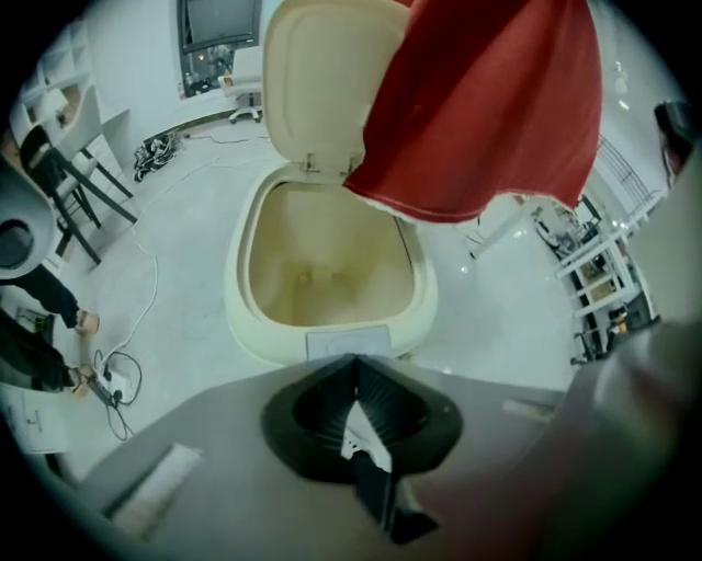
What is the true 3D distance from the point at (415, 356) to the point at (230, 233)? 34.2 inches
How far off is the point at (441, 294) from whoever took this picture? 26.3 inches
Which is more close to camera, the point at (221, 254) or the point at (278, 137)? The point at (278, 137)
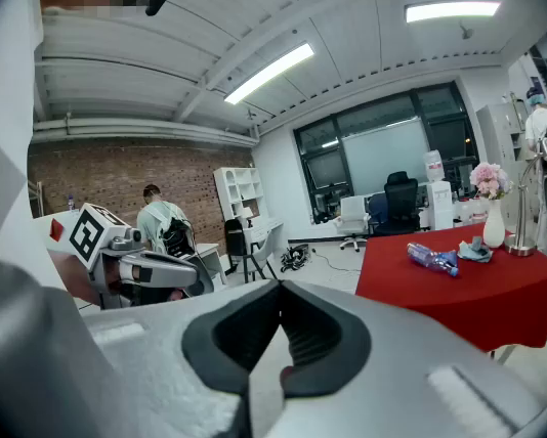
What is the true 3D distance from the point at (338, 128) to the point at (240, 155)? 88.8 inches
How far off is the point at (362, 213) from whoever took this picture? 98.5 inches
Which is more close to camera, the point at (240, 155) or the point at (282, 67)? The point at (282, 67)
